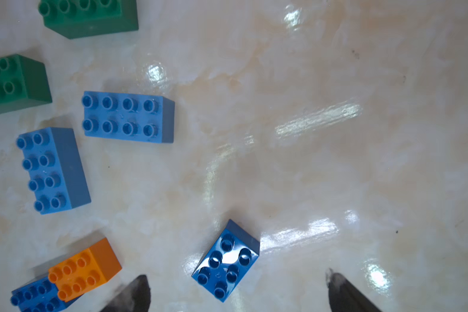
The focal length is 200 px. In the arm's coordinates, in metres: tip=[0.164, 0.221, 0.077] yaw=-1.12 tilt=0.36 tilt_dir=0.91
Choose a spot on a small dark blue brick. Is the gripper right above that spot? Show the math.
Small dark blue brick: pixel (226, 259)
Spot straight below the gripper: (252, 226)
Gap right in the picture ≈ -0.018 m
Gap up in the picture ≈ -0.019 m
Picture right, in the arm's axes = (cos(yaw), sin(yaw)) = (cos(-1.12), sin(-1.12)) = (0.436, -0.900)
Picture up, in the arm's axes = (-sin(yaw), cos(yaw)) = (0.900, 0.436)
Move = gap right × picture right + gap up × picture up = -0.018 × (0.436, -0.900) + (-0.019) × (0.900, 0.436) = (-0.025, 0.008) m
Target = tip + move = (0.164, 0.221) + (-0.025, 0.008) = (0.139, 0.229) m
Distance to move = √((-0.025)² + 0.008²) = 0.026 m
Lined up (within 0.02 m)? 0.026 ≥ 0.02, so no
